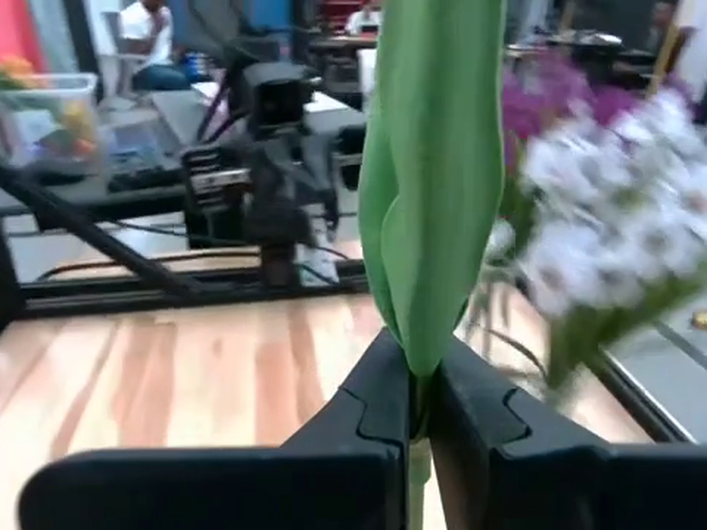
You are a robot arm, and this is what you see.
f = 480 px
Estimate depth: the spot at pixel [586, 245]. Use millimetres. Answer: 235 millimetres
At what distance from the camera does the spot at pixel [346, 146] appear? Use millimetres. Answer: 464 millimetres
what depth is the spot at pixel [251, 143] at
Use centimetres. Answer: 42.2 centimetres
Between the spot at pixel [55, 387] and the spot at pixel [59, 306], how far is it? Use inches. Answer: 6.3 inches
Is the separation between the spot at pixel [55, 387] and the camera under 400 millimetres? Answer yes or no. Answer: no
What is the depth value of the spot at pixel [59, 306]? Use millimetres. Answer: 668 millimetres
